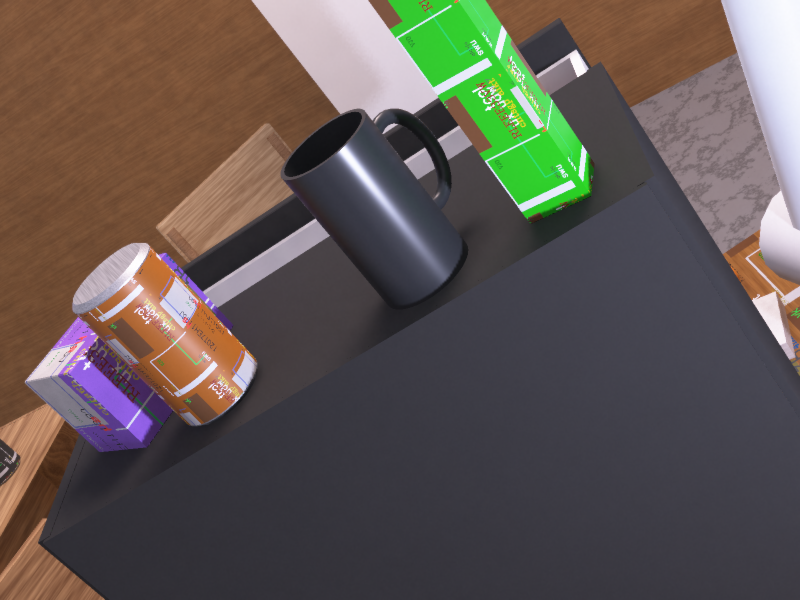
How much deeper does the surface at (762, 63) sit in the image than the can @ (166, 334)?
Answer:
20.2 cm.
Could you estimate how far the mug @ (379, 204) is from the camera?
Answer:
67.9 cm.
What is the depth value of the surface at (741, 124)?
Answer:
325.0 cm.
